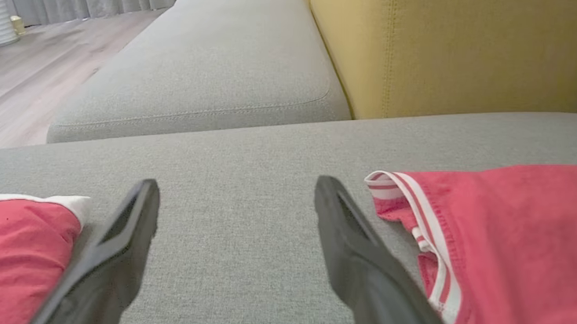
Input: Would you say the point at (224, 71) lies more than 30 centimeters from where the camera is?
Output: Yes
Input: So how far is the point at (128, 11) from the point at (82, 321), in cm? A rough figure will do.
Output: Estimated: 416 centimeters.
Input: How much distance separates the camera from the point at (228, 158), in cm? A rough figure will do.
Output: I'd estimate 41 centimeters.
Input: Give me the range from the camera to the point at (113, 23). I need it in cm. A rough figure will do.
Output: 325 centimeters, roughly.
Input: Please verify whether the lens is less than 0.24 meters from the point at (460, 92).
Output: No
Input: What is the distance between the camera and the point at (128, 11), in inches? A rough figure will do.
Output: The depth is 142 inches.
